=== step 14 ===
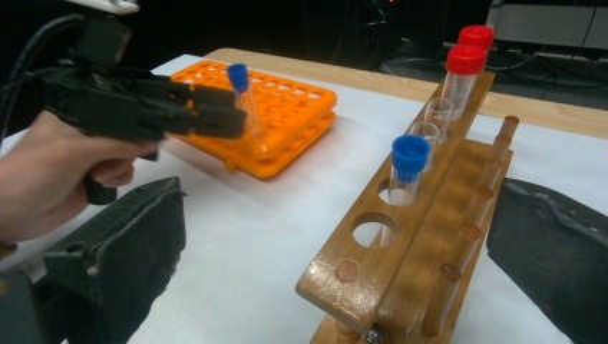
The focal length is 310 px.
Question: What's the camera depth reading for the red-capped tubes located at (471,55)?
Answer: 183 mm

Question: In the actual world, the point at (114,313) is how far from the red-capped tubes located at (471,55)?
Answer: 207 mm

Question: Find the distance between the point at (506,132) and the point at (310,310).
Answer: 191 mm

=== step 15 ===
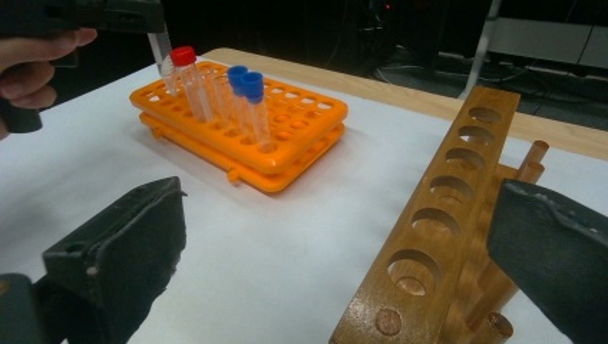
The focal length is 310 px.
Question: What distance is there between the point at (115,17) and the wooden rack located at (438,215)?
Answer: 265 mm

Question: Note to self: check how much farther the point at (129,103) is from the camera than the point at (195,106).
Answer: 162 mm

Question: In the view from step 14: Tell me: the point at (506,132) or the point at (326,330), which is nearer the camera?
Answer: the point at (326,330)

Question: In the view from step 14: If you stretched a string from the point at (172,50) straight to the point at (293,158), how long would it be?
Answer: 1258 mm

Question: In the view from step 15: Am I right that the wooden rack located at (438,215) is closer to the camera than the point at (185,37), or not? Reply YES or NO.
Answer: YES

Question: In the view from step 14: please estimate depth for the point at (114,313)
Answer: 60 mm

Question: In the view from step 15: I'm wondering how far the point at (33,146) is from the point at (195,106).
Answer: 253 mm

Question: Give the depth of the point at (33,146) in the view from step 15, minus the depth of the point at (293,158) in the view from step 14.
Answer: 71 mm

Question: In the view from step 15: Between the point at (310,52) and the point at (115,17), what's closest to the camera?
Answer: the point at (115,17)

